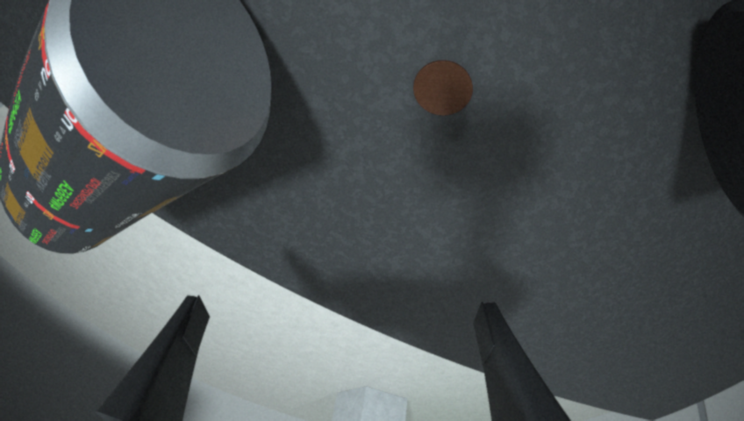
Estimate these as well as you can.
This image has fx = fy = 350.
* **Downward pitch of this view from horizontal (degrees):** 45
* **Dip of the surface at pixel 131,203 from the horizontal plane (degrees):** 39
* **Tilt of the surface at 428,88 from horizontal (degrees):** 0
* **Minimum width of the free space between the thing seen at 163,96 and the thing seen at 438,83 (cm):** 5
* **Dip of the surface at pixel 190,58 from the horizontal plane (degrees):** 90
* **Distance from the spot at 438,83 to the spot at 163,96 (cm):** 8
